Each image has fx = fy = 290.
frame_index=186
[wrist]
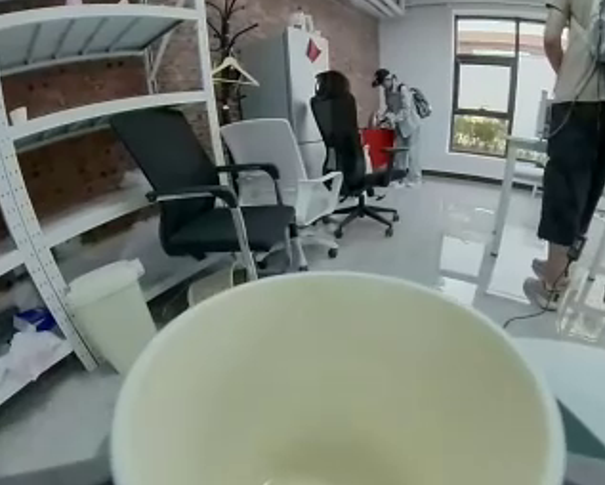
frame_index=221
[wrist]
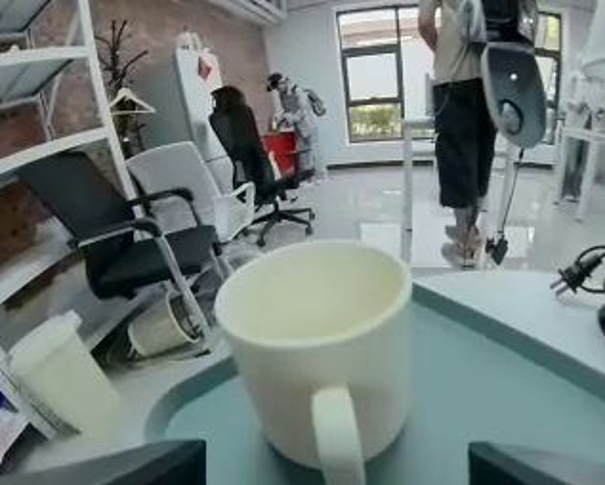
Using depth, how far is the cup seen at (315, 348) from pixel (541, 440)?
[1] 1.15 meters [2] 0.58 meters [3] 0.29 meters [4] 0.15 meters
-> 4
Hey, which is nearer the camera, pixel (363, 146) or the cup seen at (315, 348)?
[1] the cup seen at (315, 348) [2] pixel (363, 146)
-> 1
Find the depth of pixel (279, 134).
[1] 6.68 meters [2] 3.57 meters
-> 2
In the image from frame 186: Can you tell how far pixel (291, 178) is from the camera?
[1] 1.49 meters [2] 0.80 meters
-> 1
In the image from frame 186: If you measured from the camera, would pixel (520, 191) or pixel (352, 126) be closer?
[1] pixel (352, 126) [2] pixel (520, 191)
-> 1
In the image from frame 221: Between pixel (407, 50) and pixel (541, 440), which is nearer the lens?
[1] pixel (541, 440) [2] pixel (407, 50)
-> 1
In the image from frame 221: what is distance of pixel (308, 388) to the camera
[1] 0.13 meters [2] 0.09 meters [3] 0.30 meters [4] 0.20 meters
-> 2
